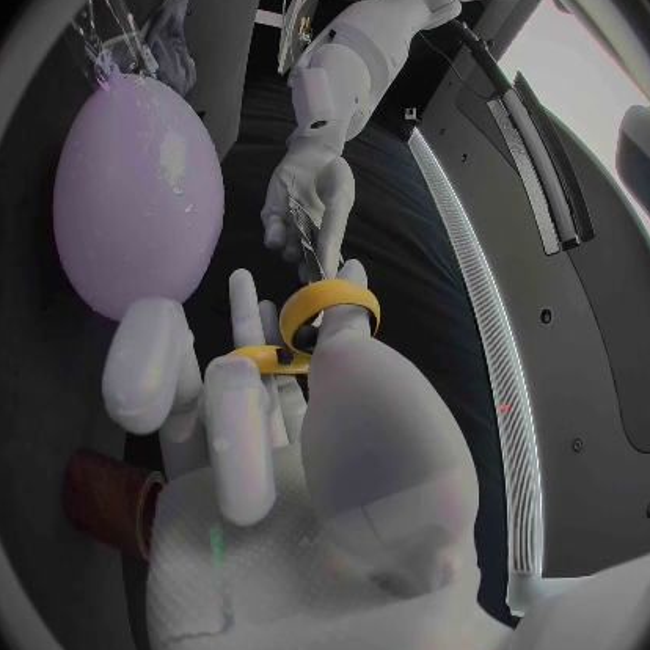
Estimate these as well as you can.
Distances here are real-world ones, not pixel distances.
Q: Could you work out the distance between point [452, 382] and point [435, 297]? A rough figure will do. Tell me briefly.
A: ~44 centimeters
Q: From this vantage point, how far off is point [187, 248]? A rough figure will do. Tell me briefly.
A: It's about 14 centimeters away.
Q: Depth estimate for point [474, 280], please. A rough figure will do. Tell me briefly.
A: I'd estimate 134 centimeters.
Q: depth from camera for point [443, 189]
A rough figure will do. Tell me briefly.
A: Estimated at 169 centimeters.
